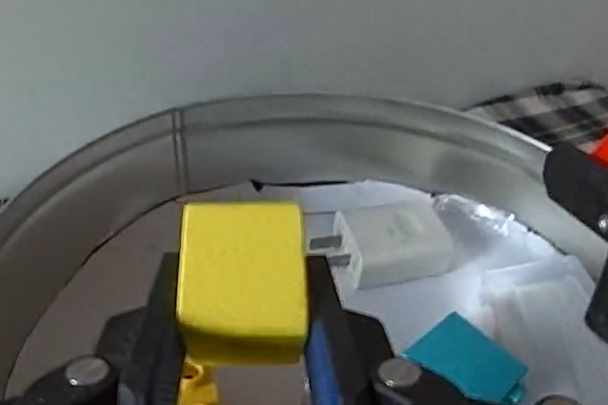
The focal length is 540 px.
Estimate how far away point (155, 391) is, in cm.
7.8
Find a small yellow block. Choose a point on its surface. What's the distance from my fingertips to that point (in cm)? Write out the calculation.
Where the fingertips would meet: at (241, 278), depth ≈ 13.1 cm
Small yellow block: at (241, 287), depth ≈ 9.9 cm
Ahead = object depth − fingertip depth = 9.9 − 13.1 = -3.2 cm
Right of the fingertips ≈ 0.0 cm
Down from the fingertips ≈ -0.6 cm
Distance = √(ahead² + right² + down²) = √((-3.2)² + 0.0² + (-0.6)²) = 3.3 cm
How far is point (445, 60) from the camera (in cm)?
37.0
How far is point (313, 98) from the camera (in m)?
0.262
